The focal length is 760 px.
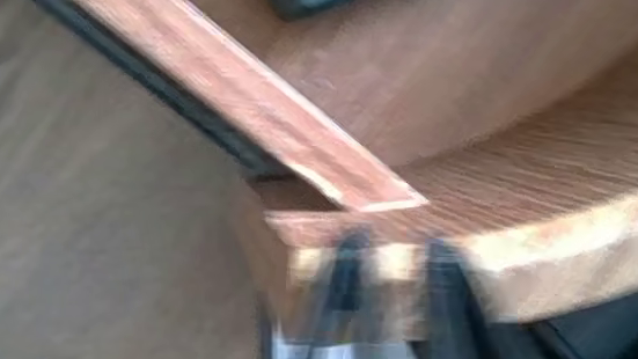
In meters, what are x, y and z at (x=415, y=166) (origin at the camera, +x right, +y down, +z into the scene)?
(0.029, -0.003, 0.234)

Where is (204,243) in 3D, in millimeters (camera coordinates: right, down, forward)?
(-109, 62, 700)

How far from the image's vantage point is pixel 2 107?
647mm

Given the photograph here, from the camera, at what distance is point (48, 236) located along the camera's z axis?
0.670 meters

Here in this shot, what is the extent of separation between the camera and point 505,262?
140 mm

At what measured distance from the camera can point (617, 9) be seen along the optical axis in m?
0.247

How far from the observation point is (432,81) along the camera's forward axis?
0.238 meters

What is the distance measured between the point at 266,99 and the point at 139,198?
54.0cm

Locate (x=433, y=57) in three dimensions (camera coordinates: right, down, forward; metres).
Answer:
(0.035, -0.037, 0.237)

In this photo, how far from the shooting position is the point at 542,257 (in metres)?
0.142

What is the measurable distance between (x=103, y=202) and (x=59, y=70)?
11.8cm

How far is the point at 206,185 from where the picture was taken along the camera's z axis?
0.692 m

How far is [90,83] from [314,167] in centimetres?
53.3

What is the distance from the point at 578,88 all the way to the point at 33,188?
1.754ft

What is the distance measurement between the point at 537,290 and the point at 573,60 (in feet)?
0.406

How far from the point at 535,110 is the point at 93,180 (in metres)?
0.505

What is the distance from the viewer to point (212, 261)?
70.4 cm

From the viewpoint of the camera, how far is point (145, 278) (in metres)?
0.695
